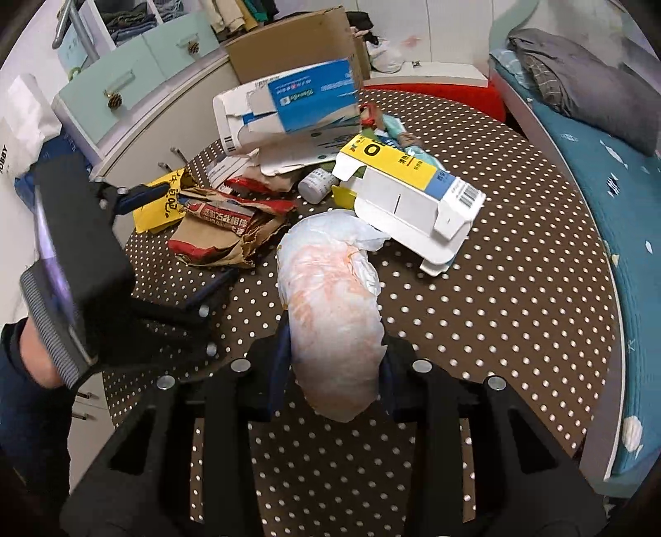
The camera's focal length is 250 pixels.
**Question:** How far away does the surface at 216,112 sit from the point where this was shot in m?
**Answer:** around 0.173 metres

**Question:** How far away does the surface at 348,326 sit from the point where this was shot in m?
**Answer:** around 0.089 metres

**Question:** How far away does the surface at 376,138 sit from the point where this was shot in m?
**Answer:** around 0.221 metres

**Question:** How far away does the surface at 301,443 sit from the point where this was shot in m?
**Answer:** around 0.123 metres

